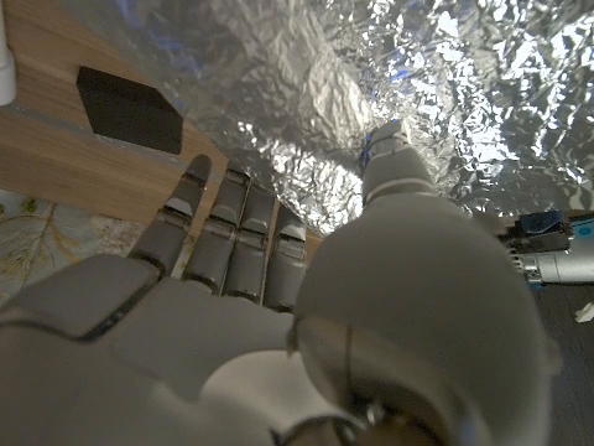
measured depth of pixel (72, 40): 21.1 centimeters
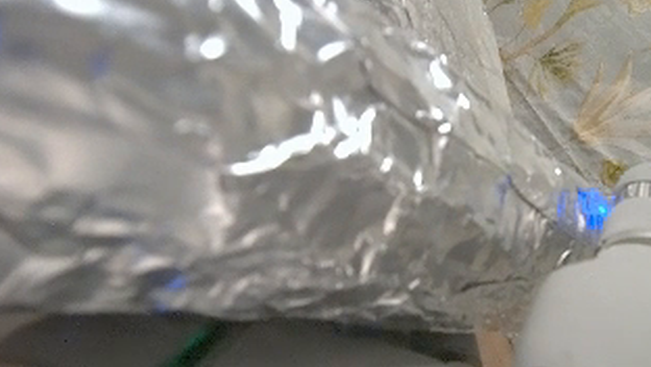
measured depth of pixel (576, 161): 47.7 centimeters
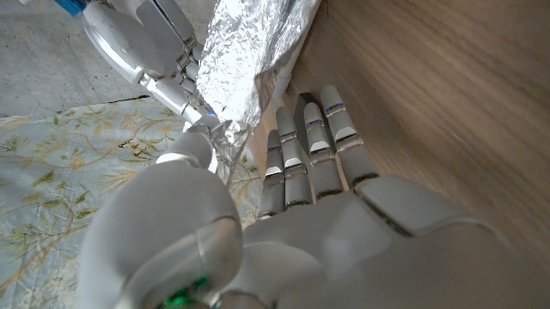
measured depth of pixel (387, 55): 18.1 centimeters
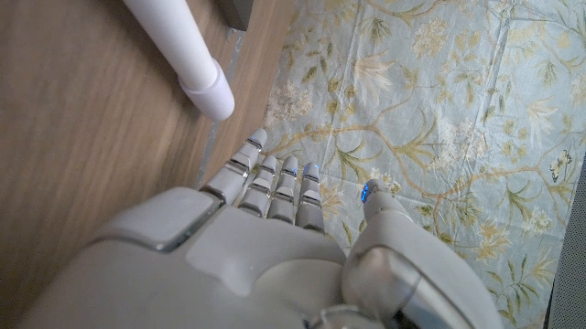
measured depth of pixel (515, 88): 49.1 centimeters
